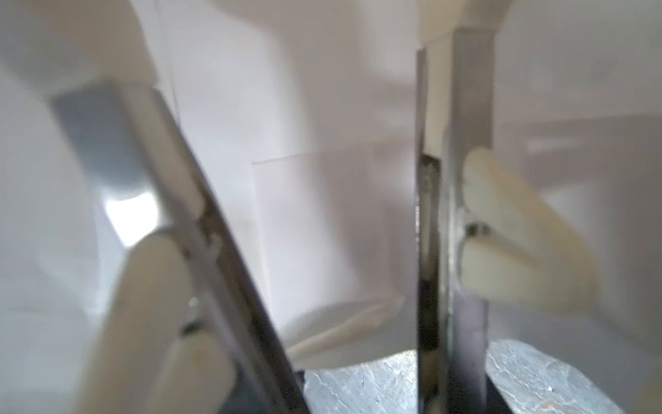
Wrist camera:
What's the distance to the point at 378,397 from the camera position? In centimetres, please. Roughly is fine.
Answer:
The depth is 21 cm.
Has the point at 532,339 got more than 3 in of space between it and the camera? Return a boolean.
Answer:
true
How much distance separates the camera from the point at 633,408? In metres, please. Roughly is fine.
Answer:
That's 0.15 m.
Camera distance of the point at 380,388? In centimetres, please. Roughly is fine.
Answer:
Maybe 21 cm.
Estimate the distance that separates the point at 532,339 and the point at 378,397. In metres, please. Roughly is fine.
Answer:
0.09 m
